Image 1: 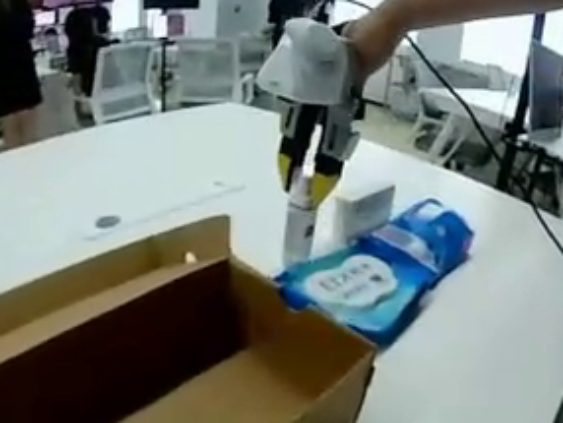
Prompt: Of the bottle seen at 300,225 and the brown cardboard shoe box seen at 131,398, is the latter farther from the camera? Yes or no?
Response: No

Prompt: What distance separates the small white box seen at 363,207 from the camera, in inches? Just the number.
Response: 22.0

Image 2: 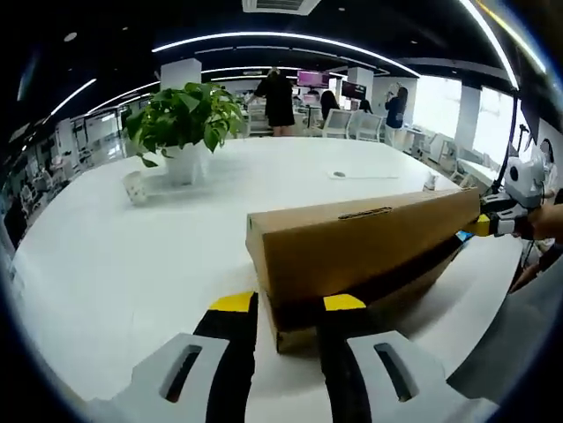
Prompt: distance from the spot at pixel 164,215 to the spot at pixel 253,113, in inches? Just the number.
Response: 115.4

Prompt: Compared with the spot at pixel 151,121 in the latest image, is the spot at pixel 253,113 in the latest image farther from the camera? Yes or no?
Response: Yes

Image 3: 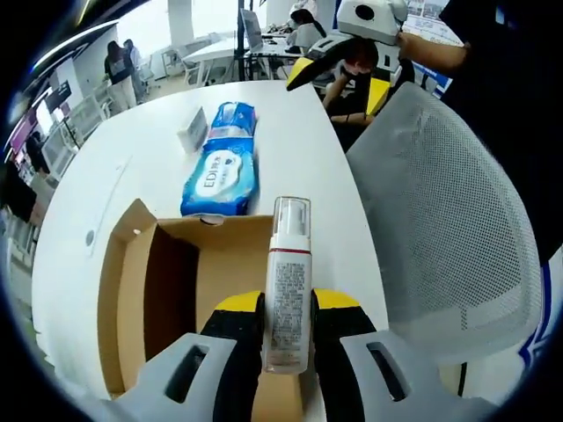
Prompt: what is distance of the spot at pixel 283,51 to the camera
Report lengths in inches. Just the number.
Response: 24.7

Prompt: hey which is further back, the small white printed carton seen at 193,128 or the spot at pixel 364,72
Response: small white printed carton seen at 193,128

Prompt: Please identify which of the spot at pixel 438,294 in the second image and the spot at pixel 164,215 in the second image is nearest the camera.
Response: spot at pixel 438,294 in the second image

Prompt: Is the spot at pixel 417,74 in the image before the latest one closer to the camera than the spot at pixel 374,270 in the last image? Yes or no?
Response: No

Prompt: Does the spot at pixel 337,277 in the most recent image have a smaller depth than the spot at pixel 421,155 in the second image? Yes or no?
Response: Yes

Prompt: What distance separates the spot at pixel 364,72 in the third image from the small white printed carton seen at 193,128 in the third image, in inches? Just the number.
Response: 14.1

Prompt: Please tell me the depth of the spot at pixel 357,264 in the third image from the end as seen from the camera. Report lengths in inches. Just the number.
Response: 17.9

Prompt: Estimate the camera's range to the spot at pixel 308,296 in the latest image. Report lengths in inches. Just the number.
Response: 3.9

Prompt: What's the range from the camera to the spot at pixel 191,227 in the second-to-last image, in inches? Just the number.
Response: 13.8

